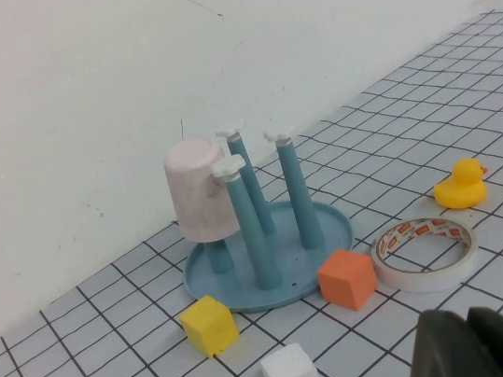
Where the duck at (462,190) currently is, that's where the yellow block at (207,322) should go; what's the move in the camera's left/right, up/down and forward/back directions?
10.0 inches to the right; 4.6 inches up; 3.5 inches forward
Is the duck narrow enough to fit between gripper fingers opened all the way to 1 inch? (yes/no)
no
